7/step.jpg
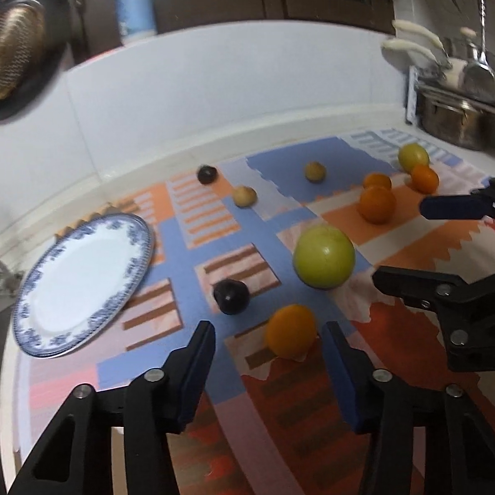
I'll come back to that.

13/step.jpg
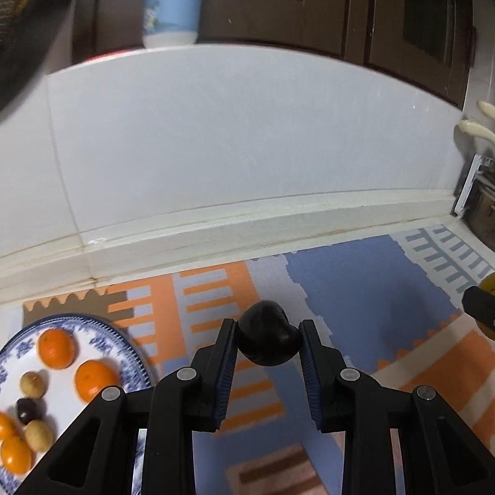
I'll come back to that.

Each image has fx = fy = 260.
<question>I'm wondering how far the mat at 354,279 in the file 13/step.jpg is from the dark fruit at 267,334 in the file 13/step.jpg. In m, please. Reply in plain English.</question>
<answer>About 0.220 metres apart.</answer>
